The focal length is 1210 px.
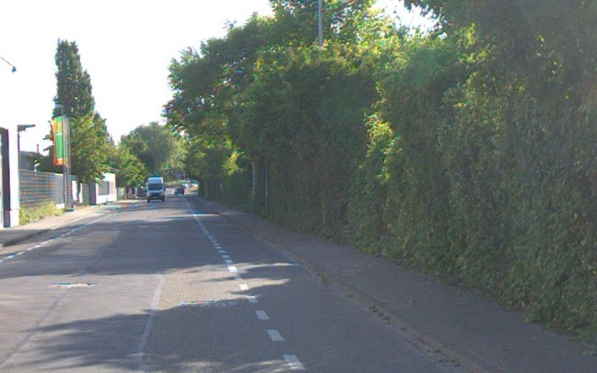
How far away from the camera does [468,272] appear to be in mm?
18013

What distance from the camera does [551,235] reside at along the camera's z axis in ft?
44.5

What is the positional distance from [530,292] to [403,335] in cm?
202

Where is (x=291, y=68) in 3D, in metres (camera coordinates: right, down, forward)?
(-0.20, -2.96, 31.89)

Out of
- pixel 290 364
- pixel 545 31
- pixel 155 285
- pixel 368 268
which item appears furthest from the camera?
pixel 368 268

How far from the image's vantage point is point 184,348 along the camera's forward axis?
1172 cm

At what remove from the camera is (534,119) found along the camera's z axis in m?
13.4

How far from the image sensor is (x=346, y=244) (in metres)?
28.1

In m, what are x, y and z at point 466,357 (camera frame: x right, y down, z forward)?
(1.50, 1.46, 10.97)

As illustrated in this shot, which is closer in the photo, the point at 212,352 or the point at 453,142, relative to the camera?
the point at 212,352

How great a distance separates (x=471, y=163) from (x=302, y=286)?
3.72m

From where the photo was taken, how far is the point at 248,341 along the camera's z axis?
12318 mm

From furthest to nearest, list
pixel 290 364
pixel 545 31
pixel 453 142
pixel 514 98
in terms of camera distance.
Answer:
pixel 453 142, pixel 514 98, pixel 545 31, pixel 290 364

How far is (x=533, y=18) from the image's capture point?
1241 cm

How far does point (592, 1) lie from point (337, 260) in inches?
455

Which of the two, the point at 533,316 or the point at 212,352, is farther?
the point at 533,316

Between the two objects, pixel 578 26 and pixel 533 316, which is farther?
pixel 533 316

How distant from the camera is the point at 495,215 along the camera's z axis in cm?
1621

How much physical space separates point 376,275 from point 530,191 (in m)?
6.08

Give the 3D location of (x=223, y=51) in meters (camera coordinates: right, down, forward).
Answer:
(-3.60, -6.18, 58.15)

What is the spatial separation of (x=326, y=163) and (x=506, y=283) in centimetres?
1720

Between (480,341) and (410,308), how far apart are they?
310 centimetres

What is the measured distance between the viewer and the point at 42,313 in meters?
14.6
